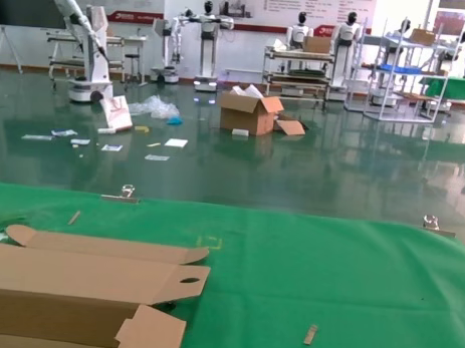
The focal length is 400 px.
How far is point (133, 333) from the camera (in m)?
0.35
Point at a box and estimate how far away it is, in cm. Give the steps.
Pixel: (250, 113)
Edges: (221, 112), (273, 117)
Size in the image = √((273 - 221)² + (117 - 112)²) = 52 px
True size ≈ 54.1 cm
Distance = focal length × true size / size in the image = 400 × 54.1 / 52 = 416.2 cm
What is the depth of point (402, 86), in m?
5.00
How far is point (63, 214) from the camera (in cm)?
68.2
